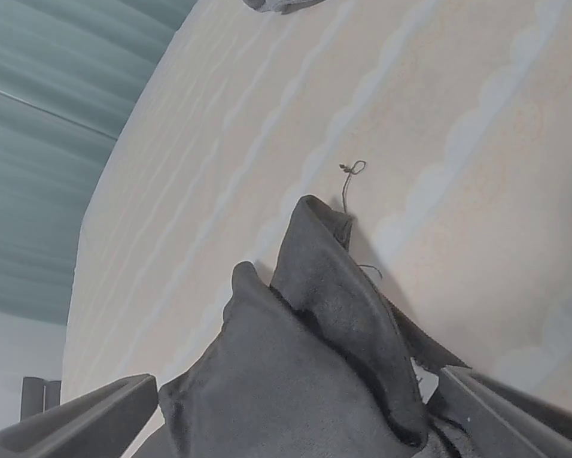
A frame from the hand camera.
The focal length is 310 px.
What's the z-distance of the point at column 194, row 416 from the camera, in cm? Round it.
20 cm

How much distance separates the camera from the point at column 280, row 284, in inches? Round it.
6 in

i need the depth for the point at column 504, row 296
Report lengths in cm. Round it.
10 cm

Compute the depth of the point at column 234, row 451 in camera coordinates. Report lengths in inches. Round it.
7 in

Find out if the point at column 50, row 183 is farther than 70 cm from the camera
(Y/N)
Y

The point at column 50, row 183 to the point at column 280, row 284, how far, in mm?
1759 mm

